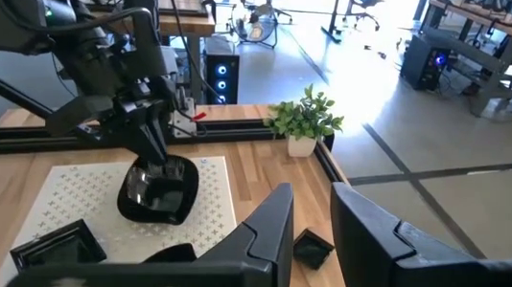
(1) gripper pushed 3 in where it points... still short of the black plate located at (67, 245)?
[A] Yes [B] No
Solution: A
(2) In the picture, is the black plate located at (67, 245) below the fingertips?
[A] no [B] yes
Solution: B
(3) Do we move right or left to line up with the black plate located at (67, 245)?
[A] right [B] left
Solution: B
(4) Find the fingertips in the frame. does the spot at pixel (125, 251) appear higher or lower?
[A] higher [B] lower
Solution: B
